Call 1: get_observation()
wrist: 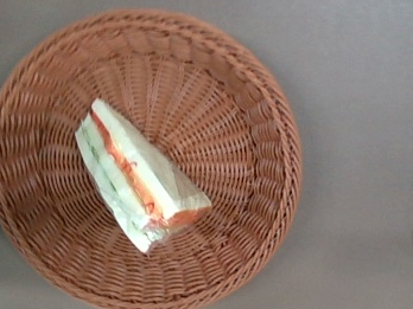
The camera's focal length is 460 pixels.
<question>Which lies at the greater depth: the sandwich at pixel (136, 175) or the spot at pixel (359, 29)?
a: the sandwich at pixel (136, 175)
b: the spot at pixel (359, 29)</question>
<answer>b</answer>
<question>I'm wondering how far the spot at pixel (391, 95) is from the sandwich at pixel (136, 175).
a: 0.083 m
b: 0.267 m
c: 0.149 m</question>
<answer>b</answer>
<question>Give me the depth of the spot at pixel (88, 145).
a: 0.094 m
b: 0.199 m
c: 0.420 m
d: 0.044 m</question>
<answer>c</answer>
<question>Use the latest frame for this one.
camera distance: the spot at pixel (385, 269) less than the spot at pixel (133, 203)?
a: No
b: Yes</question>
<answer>a</answer>
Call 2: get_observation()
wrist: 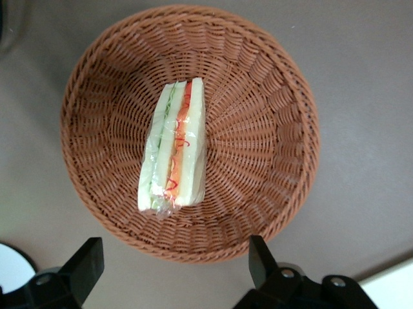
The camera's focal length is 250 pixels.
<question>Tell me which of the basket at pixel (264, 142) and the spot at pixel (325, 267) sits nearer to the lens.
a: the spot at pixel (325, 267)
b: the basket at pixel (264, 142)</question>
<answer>b</answer>
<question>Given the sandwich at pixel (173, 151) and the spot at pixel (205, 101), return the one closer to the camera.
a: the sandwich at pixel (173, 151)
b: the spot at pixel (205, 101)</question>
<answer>a</answer>
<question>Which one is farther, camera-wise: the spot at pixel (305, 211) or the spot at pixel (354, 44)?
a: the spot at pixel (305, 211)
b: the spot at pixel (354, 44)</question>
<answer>a</answer>
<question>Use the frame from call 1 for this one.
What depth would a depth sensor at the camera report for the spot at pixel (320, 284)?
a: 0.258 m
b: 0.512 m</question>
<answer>b</answer>
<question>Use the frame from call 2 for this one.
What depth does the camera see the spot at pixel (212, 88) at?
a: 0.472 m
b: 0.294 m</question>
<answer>b</answer>
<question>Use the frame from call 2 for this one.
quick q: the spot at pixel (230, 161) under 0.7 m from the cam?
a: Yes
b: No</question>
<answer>a</answer>
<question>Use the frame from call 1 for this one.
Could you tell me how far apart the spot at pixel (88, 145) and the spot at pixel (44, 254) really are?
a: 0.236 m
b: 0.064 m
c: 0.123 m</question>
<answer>c</answer>
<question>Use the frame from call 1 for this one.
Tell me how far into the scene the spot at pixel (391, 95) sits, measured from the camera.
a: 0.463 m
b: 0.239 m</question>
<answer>a</answer>
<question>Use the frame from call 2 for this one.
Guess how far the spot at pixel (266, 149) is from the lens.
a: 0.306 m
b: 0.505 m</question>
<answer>a</answer>
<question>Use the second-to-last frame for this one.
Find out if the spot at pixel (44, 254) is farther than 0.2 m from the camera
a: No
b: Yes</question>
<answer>b</answer>
